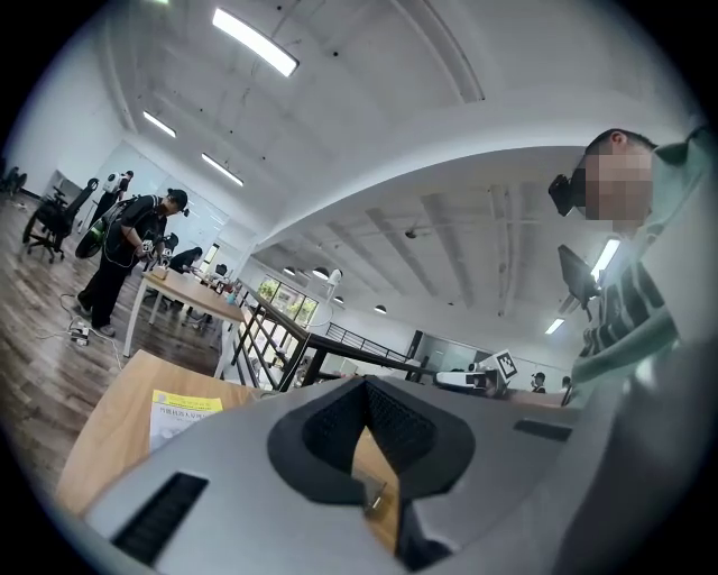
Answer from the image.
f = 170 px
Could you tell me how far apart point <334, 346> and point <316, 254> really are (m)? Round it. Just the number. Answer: 6.6
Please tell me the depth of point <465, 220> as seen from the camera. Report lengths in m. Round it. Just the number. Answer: 2.7
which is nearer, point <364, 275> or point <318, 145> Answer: point <318, 145>
